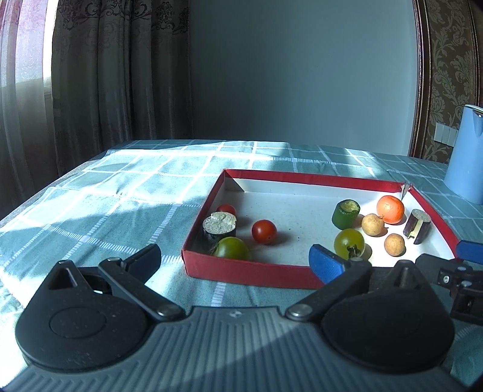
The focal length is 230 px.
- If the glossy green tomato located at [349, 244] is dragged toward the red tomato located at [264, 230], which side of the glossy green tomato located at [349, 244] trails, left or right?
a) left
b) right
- b
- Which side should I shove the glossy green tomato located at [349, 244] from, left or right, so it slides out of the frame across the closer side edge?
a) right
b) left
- b
